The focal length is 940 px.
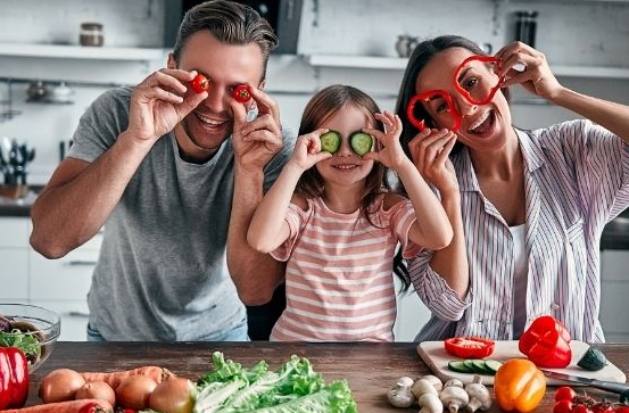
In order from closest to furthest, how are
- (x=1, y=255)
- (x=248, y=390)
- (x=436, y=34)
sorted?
(x=248, y=390) < (x=1, y=255) < (x=436, y=34)

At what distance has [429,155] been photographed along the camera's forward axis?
7.39 feet

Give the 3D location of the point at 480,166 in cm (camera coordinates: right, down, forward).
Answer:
(44, -11, 248)

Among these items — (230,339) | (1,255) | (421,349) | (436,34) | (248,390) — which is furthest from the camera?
(436,34)

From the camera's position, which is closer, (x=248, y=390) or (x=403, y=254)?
(x=248, y=390)

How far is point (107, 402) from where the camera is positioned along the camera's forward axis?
171cm

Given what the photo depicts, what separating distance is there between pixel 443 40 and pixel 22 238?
2.37 meters

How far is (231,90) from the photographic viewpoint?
7.32 feet

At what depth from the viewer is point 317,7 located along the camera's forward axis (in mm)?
4718

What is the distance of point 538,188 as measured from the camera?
241cm

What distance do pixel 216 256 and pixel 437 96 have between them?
0.70 m

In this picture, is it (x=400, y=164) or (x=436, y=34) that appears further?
(x=436, y=34)

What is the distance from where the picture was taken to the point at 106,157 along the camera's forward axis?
2.21 metres

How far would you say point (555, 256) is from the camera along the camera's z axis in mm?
2358

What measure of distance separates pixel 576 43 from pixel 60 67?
2.63 metres

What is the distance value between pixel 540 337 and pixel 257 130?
0.80 metres

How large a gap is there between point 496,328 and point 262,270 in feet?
1.99

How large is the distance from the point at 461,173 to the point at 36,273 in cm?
234

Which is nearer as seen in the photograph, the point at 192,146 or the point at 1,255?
the point at 192,146

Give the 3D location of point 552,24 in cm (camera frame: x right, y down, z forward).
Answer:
(123, -94, 486)

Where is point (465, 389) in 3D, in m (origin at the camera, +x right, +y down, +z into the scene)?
(0.30, 0.36, 1.85)

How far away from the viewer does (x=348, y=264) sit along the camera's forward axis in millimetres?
2315

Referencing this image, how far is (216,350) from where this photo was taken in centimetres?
212
